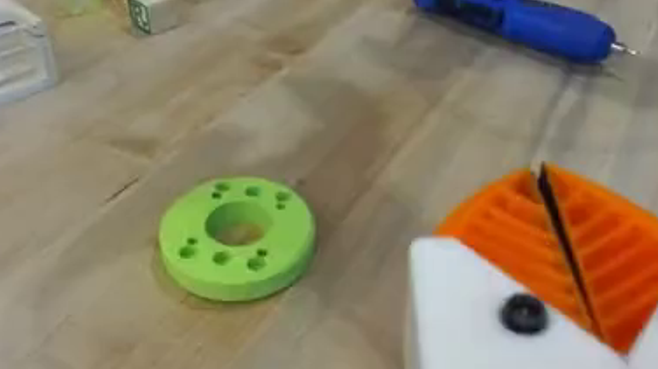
How far away from the viewer does the spot at pixel (163, 133) sit? Answer in a sentence. Answer: The camera depth at the spot at pixel (163, 133) is 47.6 cm.
How far away from the viewer does the spot at pixel (272, 84) sit? Answer in a sentence. Answer: The camera depth at the spot at pixel (272, 84) is 53.4 cm.
How far away from the viewer does the spot at pixel (137, 236) sit? Answer in a sentence. Answer: The camera depth at the spot at pixel (137, 236) is 39.5 cm.
How far away from the viewer does the spot at pixel (476, 9) sit? Answer in a sentence. Answer: The camera depth at the spot at pixel (476, 9) is 60.9 cm.
How far away from the viewer does the spot at pixel (146, 18) sit? Answer in a sentence. Answer: The camera depth at the spot at pixel (146, 18) is 57.7 cm.
How far away from the viewer does the spot at pixel (18, 273) sit? Answer in a sentence. Answer: The camera depth at the spot at pixel (18, 273) is 37.1 cm.
What's the camera's distance to the spot at pixel (408, 235)? Answer in a sentence. Answer: The camera is separated from the spot at pixel (408, 235) by 40.3 cm.
